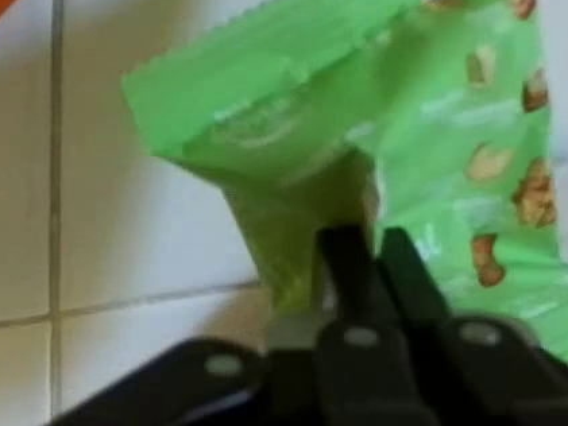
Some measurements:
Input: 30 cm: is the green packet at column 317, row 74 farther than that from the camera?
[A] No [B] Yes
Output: [A] No
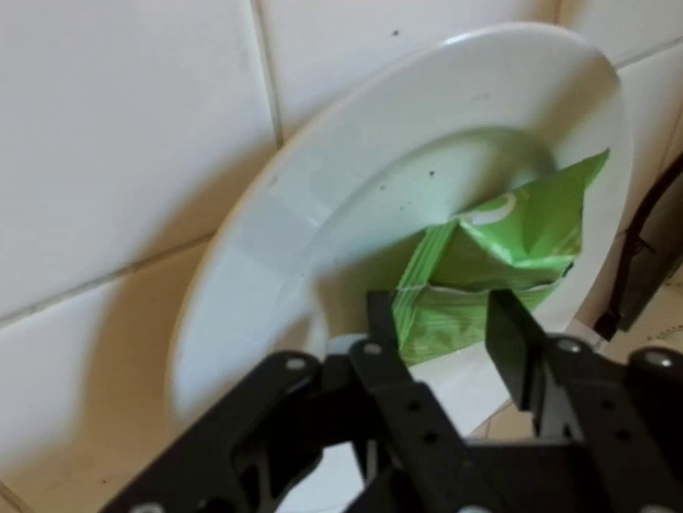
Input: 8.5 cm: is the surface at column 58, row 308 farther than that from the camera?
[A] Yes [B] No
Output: [A] Yes
